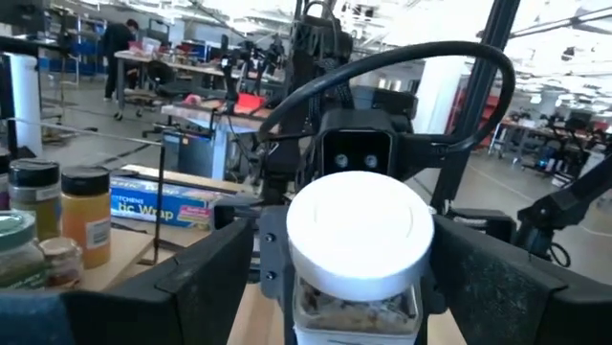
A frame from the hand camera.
Q: How much should the claw move across and up or down to aim at the white-lidded jar @ <360, 223>? A rough figure will do. Answer in a sentence.
A: Before approaching the white-lidded jar @ <360, 223>, the arm must first move 1 cm right and 1 cm up.
Q: What is the separation between the fingertips and the lid @ <86, 180>? A rough figure will do. Answer in a sentence.
A: The gap from the gripper tips to the lid @ <86, 180> is around 33 cm.
